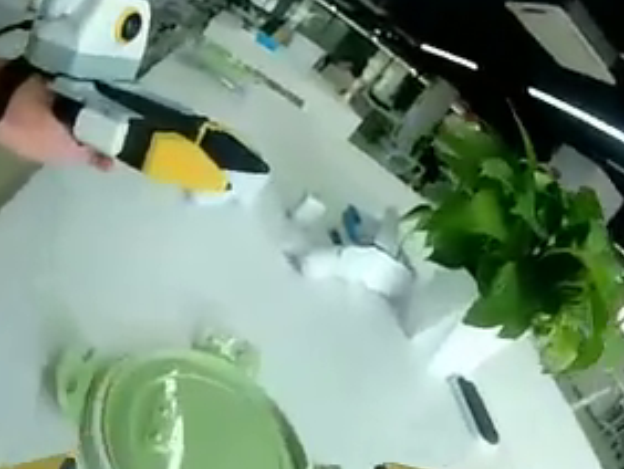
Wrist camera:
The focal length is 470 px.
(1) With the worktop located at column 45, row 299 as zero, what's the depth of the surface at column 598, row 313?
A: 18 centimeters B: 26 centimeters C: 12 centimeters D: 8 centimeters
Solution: A: 18 centimeters
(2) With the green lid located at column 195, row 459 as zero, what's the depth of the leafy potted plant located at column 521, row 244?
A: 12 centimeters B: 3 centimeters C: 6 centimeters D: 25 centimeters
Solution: D: 25 centimeters
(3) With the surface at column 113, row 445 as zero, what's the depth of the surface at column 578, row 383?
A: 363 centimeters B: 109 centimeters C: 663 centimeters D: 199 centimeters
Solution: A: 363 centimeters
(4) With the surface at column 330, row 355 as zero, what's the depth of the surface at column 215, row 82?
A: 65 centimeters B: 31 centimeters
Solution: A: 65 centimeters
